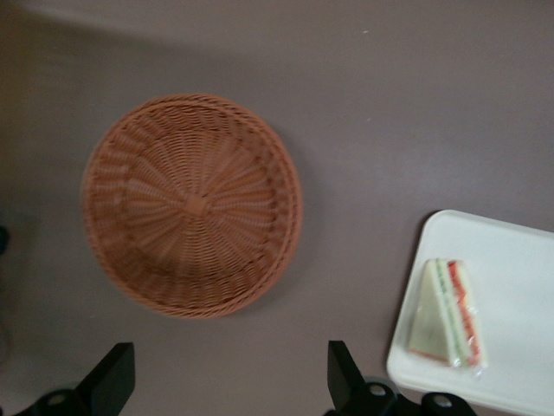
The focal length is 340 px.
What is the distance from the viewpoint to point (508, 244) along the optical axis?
0.473 m

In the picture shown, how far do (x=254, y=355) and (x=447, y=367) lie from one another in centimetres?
28.5

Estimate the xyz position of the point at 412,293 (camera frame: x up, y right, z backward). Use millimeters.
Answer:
(-117, 192, -482)

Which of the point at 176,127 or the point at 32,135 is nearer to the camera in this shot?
the point at 176,127

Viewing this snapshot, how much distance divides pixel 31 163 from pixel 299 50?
425 millimetres

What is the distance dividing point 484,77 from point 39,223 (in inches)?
26.59

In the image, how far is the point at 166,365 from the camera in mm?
509

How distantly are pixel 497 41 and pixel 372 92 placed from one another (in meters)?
0.180

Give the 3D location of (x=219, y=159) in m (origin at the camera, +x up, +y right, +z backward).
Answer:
(0.074, -0.083, -0.466)

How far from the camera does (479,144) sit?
467 millimetres

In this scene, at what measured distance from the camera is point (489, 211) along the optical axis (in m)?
0.473

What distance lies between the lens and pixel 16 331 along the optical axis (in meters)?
0.516

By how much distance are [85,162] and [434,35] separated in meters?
0.528

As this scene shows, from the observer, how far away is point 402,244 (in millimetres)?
482

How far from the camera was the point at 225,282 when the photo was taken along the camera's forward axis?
47.7 centimetres

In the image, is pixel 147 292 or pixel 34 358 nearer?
pixel 147 292

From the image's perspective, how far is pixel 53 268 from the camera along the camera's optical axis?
0.505m

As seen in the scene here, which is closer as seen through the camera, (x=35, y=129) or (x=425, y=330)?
(x=425, y=330)

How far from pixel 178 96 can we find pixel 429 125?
1.118ft

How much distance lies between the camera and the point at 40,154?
0.493m

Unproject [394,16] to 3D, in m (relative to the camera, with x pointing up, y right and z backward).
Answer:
(0.269, 0.158, -0.459)
